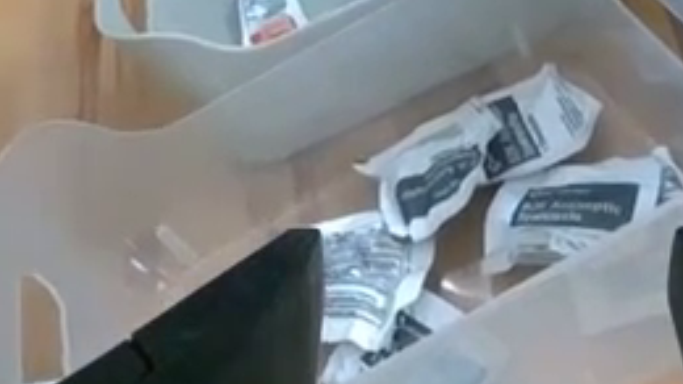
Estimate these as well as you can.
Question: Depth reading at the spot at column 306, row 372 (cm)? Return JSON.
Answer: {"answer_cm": 10}

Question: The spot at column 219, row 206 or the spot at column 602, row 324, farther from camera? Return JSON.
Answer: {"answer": "spot at column 219, row 206"}

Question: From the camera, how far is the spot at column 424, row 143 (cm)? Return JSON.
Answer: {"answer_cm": 29}

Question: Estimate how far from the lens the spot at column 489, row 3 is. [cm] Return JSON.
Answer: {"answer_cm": 28}

